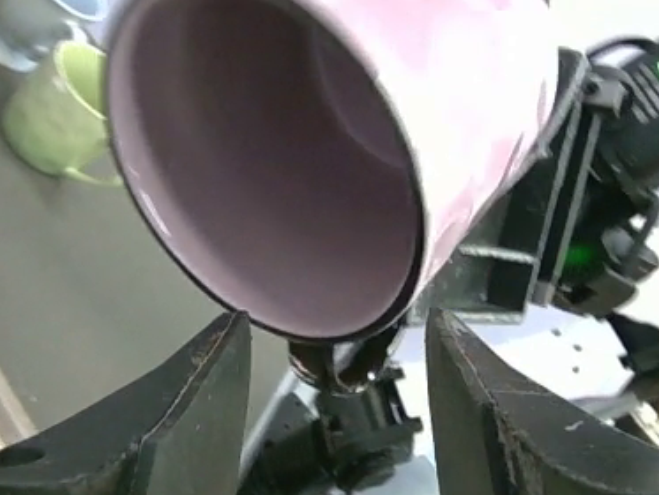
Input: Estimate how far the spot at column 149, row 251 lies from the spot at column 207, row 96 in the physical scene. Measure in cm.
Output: About 52.0 cm, straight-line.
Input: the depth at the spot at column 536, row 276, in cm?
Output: The spot at column 536, row 276 sits about 26.4 cm away.
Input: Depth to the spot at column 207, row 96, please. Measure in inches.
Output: Maybe 6.6 in.
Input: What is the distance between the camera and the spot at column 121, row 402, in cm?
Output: Close to 9.4 cm.
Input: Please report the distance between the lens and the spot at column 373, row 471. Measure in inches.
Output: Depth: 21.7 in.
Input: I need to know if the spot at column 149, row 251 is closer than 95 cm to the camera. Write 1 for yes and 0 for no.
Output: 1
